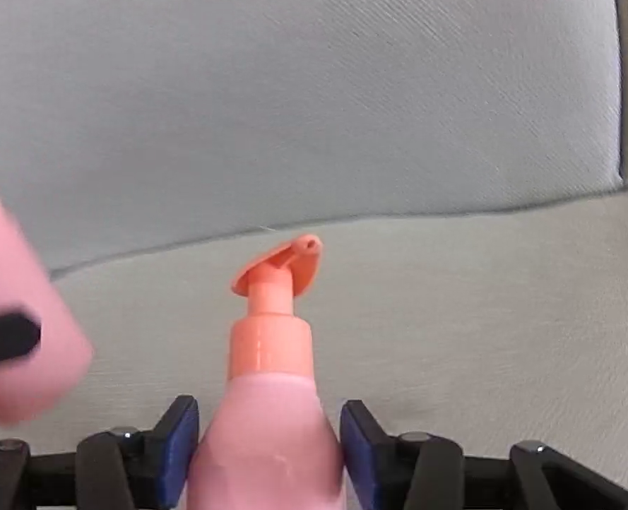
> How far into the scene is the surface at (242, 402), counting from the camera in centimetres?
In this image, the depth of the surface at (242, 402) is roughly 13.1 centimeters.
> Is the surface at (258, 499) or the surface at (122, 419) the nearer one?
The nearer to the camera, of the surface at (258, 499) and the surface at (122, 419), is the surface at (258, 499).
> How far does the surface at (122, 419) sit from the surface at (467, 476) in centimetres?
In the real scene, the surface at (467, 476) and the surface at (122, 419) are separated by 26.3 centimeters, point to point.
